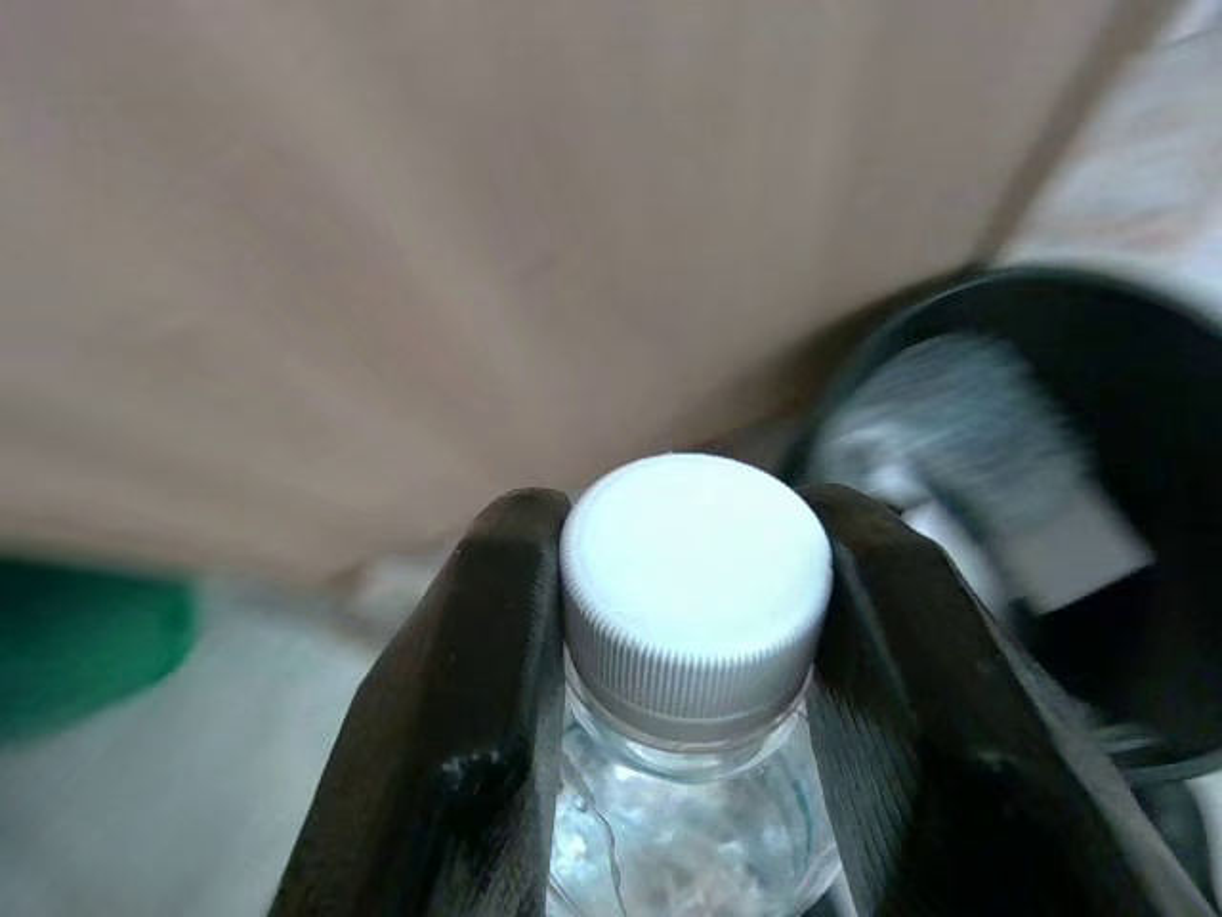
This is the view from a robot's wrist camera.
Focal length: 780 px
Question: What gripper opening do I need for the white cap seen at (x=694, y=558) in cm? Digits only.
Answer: 2.6

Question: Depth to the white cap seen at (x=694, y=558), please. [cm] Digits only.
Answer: 8.0

